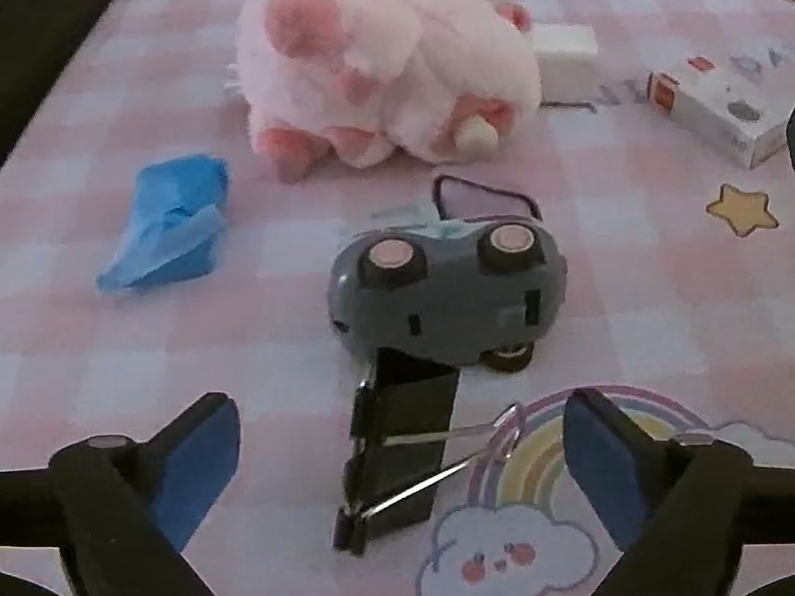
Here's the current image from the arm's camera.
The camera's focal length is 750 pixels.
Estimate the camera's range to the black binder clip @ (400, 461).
It's roughly 15.3 centimetres from the lens.
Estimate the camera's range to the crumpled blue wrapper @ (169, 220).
It's roughly 22.5 centimetres from the lens.
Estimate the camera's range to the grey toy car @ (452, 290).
It's roughly 18.2 centimetres from the lens.
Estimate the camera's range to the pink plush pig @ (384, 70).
It's roughly 22.9 centimetres from the lens.
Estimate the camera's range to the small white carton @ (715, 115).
It's roughly 25.9 centimetres from the lens.
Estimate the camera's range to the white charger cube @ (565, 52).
It's roughly 27.6 centimetres from the lens.
